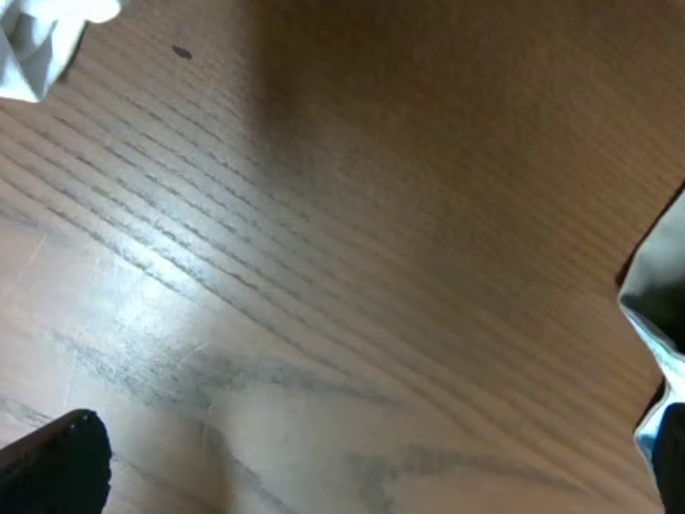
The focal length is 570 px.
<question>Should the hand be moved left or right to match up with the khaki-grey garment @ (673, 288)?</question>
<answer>Right.</answer>
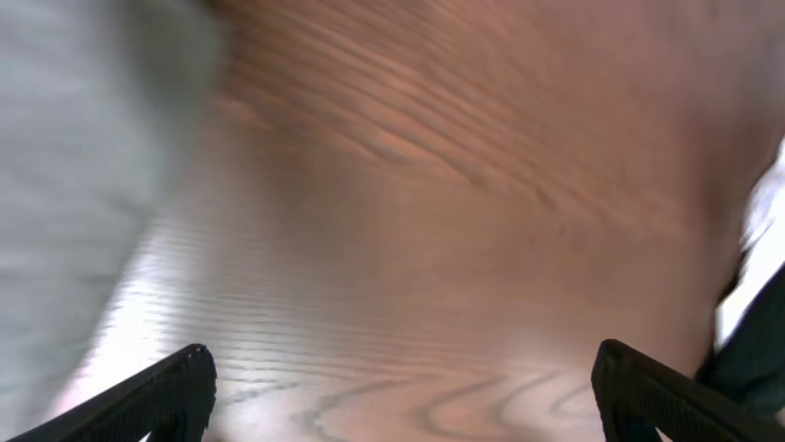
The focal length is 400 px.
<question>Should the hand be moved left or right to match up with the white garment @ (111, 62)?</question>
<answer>Left.</answer>
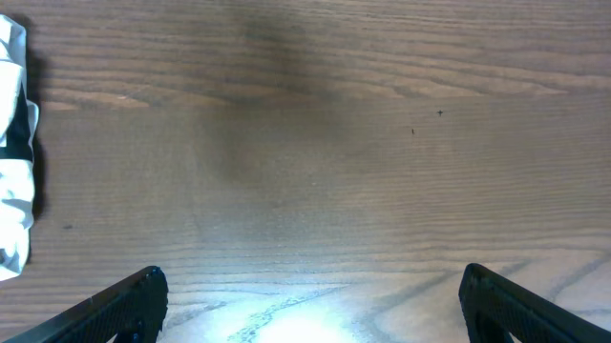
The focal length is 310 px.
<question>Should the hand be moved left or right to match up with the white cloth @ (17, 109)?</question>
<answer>Left.</answer>
